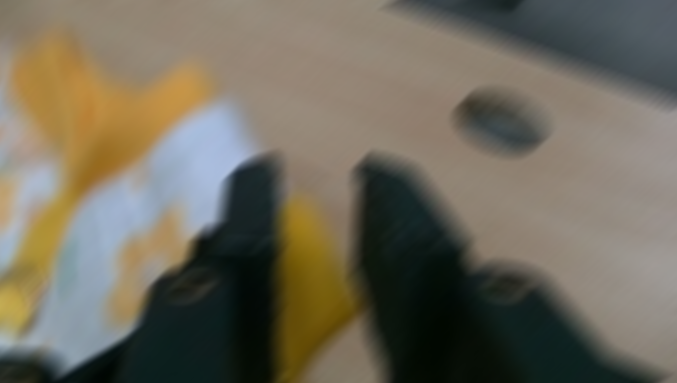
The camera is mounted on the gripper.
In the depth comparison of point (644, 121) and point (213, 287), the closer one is point (213, 287).
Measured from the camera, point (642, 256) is 25.0 centimeters away.
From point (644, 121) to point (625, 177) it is 5.8 centimeters.
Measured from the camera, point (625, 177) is 28.5 centimeters away.
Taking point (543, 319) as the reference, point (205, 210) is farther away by 5.0 centimeters.
